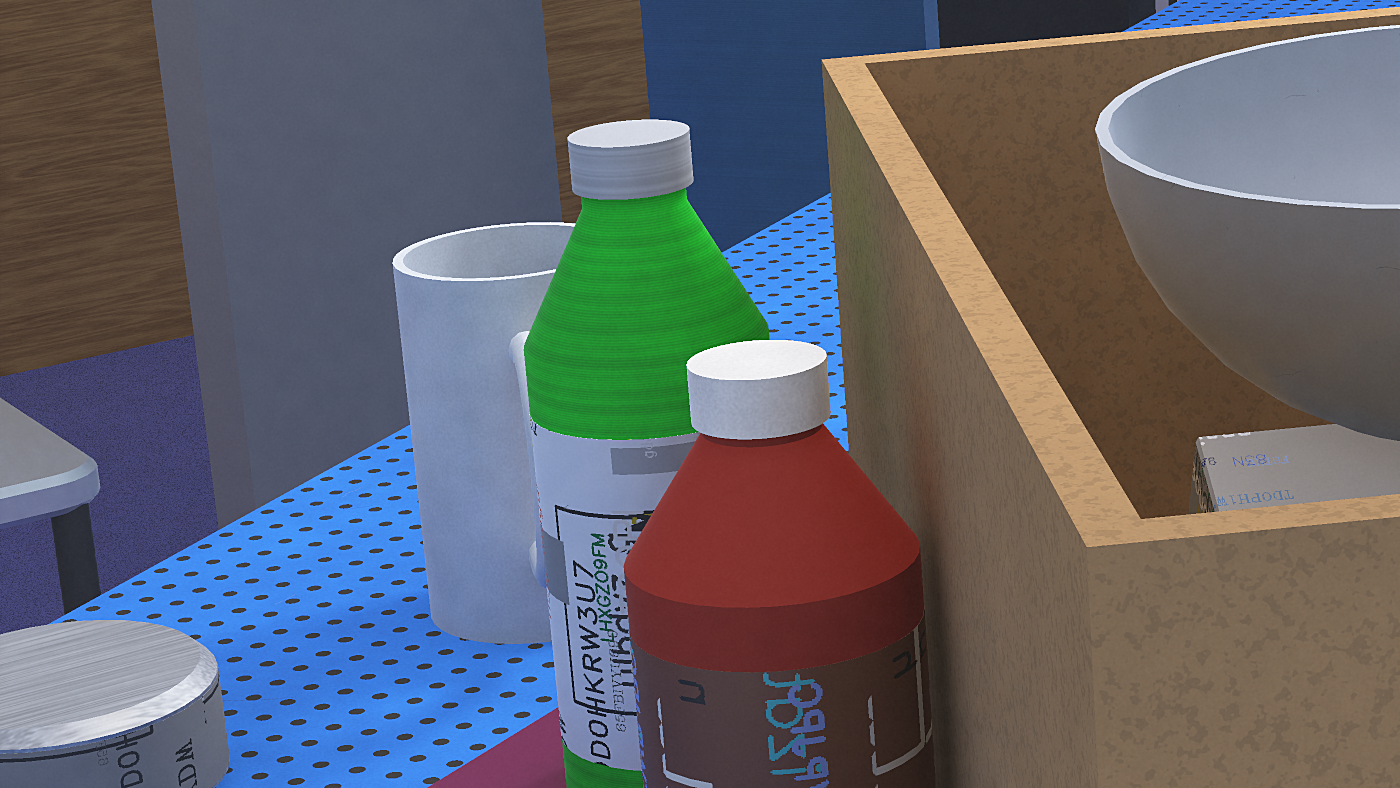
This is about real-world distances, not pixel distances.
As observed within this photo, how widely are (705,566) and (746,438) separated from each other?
0.028 meters

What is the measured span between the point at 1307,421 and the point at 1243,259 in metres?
0.211

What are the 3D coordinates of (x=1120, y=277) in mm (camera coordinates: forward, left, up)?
(908, -114, 32)

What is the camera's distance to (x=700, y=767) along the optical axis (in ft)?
2.341

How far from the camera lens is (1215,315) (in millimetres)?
744

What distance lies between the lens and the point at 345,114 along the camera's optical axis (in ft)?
10.181

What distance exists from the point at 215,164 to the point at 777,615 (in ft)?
7.515

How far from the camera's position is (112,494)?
385.8 centimetres

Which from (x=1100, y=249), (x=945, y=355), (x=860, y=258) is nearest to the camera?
(x=945, y=355)

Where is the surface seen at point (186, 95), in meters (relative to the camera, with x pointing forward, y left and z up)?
(2.921, 0.447, 0.260)

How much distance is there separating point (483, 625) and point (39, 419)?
3.290m

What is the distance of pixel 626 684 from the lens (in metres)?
0.832

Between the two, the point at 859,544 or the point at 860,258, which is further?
the point at 860,258

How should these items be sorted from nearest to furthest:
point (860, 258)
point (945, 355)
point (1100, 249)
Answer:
point (945, 355), point (860, 258), point (1100, 249)

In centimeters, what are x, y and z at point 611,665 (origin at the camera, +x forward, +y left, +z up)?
(83.3, 2.2, -6.7)

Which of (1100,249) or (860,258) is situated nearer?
(860,258)

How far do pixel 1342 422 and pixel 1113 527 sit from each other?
250 millimetres

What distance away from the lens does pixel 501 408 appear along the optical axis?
37.58 inches

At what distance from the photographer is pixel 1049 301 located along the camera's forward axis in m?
0.908

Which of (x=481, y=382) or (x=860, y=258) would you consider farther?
(x=481, y=382)

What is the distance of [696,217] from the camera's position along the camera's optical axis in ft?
2.709

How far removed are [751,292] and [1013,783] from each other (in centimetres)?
71.1

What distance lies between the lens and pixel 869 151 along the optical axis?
790 millimetres
